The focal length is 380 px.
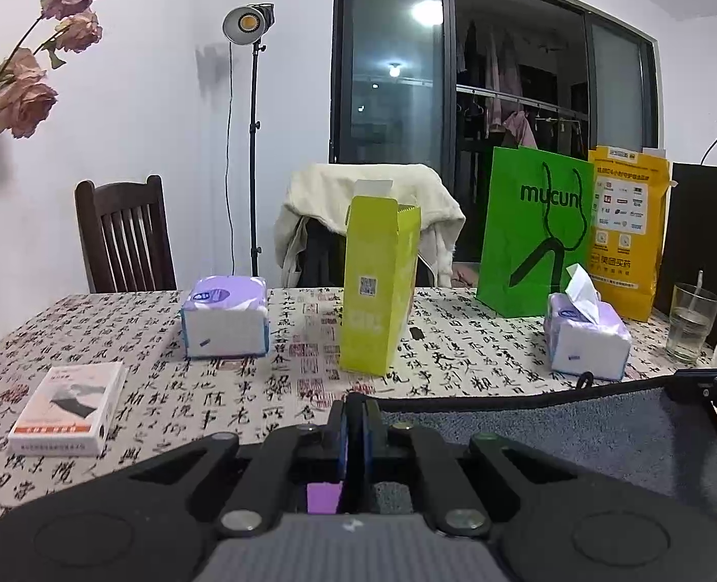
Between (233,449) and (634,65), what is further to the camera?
(634,65)

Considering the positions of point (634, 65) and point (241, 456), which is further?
point (634, 65)

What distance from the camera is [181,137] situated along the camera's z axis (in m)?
1.286

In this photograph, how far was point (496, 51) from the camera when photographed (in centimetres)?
276.2

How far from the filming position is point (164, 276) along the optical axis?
42.18 inches

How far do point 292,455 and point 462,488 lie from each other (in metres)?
0.039

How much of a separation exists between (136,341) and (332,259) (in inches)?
39.61

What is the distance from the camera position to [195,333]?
1.324 ft

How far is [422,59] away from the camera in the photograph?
6.101 feet

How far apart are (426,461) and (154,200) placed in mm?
1188

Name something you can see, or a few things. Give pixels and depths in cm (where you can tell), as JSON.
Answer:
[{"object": "yellow-green box", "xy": [377, 287], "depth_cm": 37.0}, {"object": "towel", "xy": [561, 445]}, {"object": "small carton", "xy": [68, 414], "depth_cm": 25.1}, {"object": "calligraphy-print tablecloth", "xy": [280, 384], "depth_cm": 37.5}]

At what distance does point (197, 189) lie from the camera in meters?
1.489

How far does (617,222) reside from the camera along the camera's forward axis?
56.5 cm

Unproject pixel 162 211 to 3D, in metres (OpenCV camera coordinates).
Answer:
(-0.604, -0.254, 1.055)

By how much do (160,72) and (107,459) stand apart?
1.267m

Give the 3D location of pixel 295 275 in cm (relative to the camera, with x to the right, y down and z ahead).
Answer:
(-23.1, -5.7, 139.6)

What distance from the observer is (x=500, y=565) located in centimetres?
4.3

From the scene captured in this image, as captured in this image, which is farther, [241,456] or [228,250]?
[228,250]
